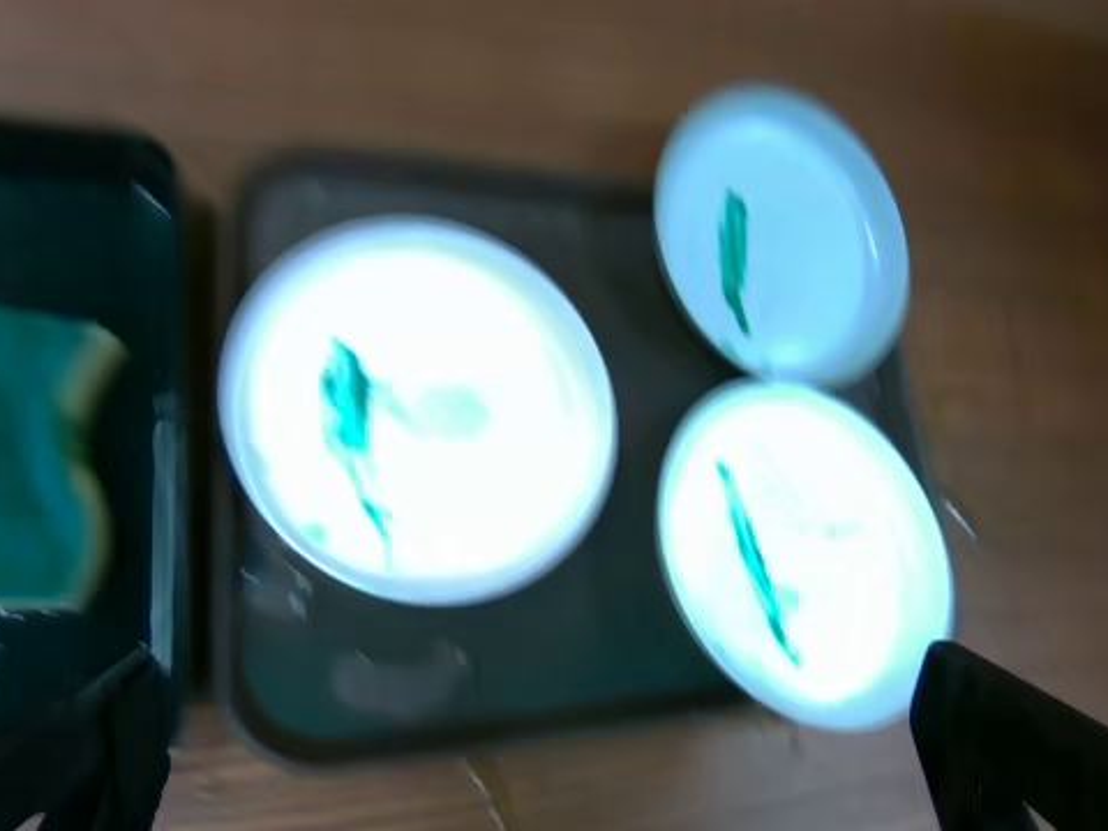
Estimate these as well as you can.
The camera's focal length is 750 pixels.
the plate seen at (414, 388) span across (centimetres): 19
